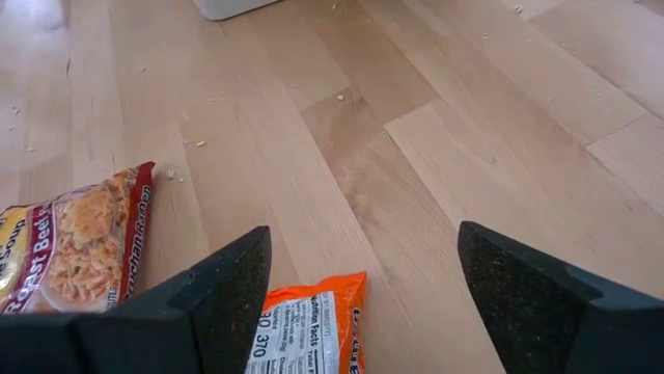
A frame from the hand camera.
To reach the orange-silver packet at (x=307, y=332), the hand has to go left.
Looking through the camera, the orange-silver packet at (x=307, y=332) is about 12.6 cm away.
